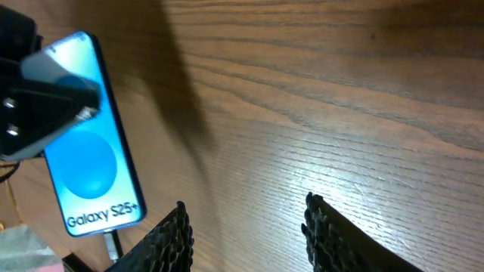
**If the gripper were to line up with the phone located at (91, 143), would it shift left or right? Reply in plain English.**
Left, that's it.

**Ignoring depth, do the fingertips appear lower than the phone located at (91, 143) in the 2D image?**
Yes.

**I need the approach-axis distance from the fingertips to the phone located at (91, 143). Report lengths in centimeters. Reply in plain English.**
About 9.8 cm along the axis.

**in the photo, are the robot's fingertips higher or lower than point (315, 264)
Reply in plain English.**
In the photo, the robot's fingertips appear higher than point (315, 264).

